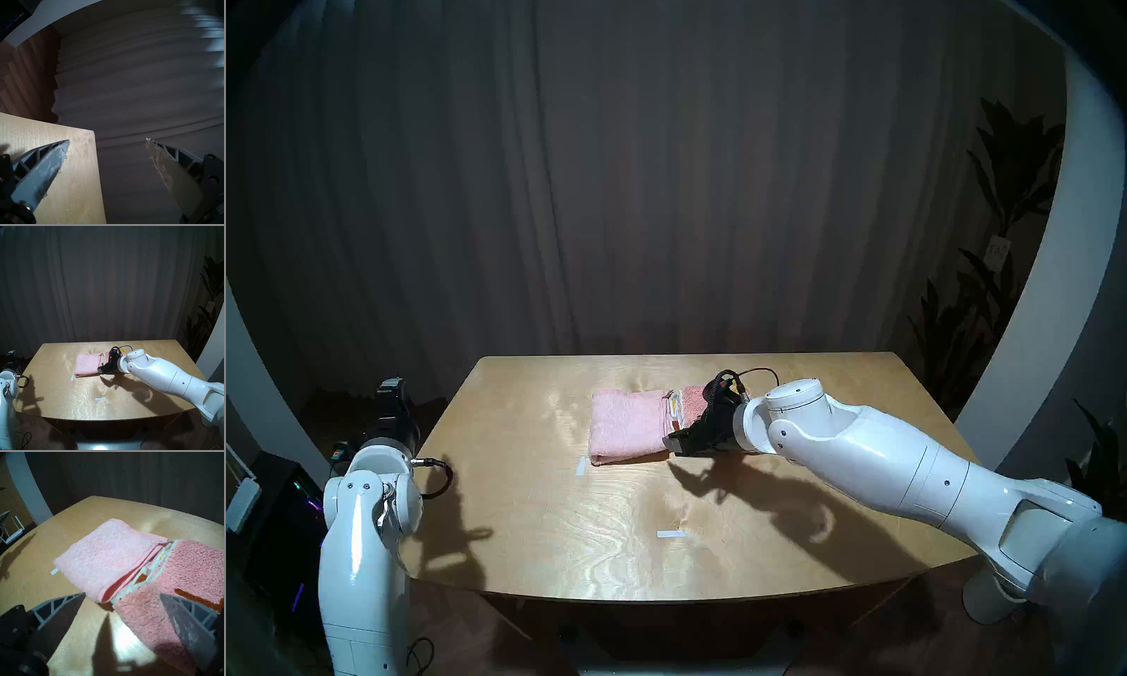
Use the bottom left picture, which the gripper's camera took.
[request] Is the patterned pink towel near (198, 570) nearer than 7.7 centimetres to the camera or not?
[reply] Nope.
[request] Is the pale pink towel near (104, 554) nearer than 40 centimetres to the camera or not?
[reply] Yep.
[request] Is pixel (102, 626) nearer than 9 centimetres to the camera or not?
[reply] Nope.
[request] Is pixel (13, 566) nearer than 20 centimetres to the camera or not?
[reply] Nope.
